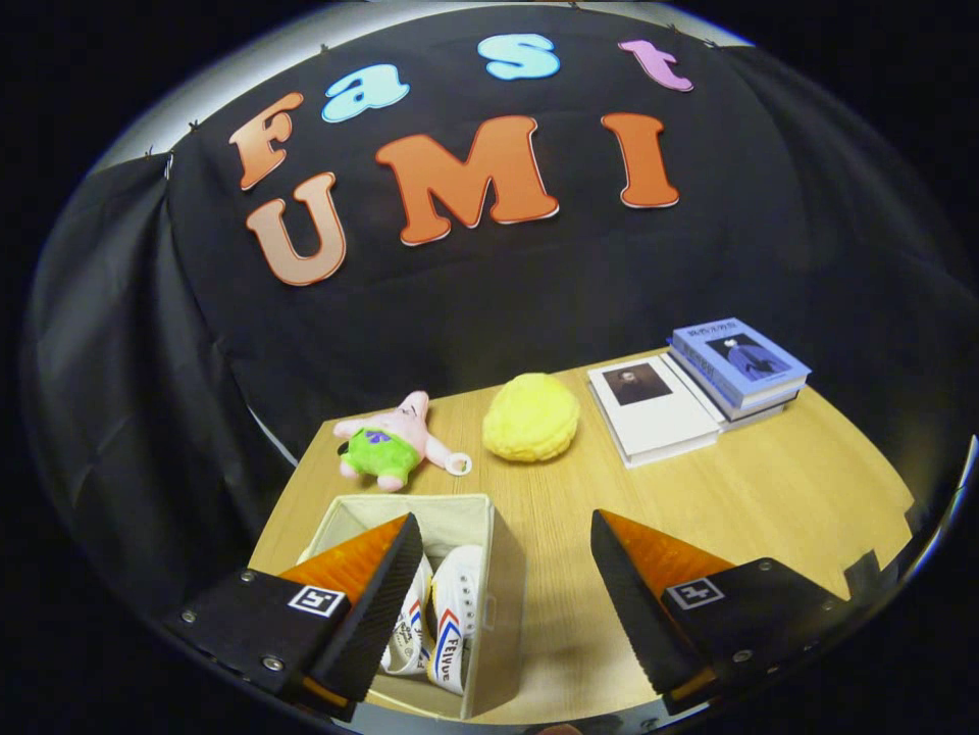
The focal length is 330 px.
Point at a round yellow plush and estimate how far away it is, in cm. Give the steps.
Location: (531, 417)
Endpoints: (483, 418), (579, 418)
Size in pixels = 579 - 483 = 96 px
Physical size ≈ 14.9 cm
Depth = focal length * physical size / size in pixels = 330 * 14.9 / 96 = 51.2 cm
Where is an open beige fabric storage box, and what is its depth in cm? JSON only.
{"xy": [495, 551], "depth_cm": 24.5}
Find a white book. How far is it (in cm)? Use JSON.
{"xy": [653, 408], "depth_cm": 52.9}
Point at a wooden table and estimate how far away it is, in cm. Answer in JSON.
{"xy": [760, 490], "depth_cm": 35.0}
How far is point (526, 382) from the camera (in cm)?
57.1
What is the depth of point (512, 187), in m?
0.607
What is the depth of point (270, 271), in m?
0.685
